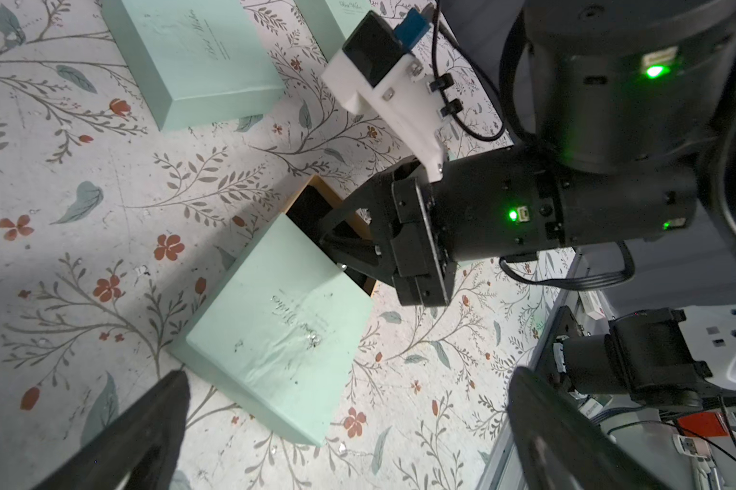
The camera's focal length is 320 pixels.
<question>How far does the camera sit from the mint-green cardboard jewelry box seen at (271, 339)?</question>
<answer>Its depth is about 0.178 m.</answer>
<question>Horizontal alignment with the mint-green cardboard jewelry box seen at (271, 339) requires moving which way, left or right?</question>
<answer>Left.</answer>
